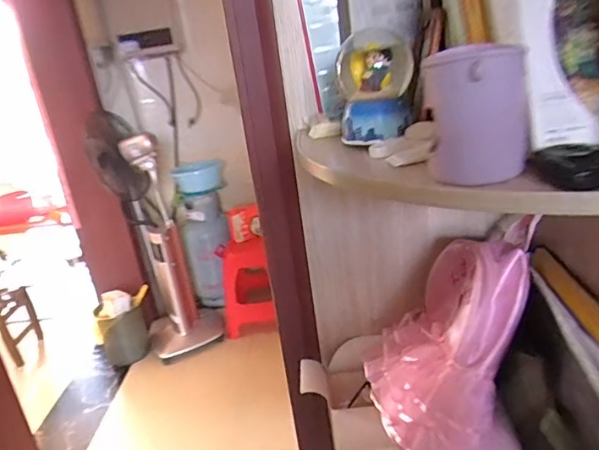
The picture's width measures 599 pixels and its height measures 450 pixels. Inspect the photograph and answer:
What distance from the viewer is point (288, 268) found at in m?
0.94

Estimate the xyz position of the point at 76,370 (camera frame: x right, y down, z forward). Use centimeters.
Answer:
(-110.5, 71.9, 248.2)

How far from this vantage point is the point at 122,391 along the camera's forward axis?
2.18m

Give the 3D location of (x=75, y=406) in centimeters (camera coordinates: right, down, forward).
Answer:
(-98.9, 80.2, 221.3)

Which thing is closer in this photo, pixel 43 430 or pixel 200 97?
pixel 43 430

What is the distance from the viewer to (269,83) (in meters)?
0.80

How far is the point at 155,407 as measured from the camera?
6.607 feet

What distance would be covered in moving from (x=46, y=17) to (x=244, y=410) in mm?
1739

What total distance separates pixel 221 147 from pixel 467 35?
212.3 centimetres

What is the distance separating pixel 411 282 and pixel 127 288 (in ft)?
6.36

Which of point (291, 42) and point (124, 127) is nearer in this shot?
point (291, 42)

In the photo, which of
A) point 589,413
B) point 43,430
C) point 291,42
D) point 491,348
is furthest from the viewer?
point 43,430

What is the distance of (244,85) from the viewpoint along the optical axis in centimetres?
81.6

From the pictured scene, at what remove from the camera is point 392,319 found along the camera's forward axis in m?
0.93

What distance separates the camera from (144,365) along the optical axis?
7.786 ft

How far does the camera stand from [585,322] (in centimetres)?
61.5

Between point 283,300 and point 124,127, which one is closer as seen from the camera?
point 283,300

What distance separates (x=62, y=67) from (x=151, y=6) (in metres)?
0.49

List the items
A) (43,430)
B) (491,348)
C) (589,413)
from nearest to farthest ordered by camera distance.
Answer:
(589,413), (491,348), (43,430)

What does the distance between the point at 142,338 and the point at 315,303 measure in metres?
1.72

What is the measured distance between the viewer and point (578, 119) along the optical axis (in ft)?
1.43

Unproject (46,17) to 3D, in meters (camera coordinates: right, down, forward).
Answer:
(-1.017, -0.836, 2.015)

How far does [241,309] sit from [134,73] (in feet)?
4.18
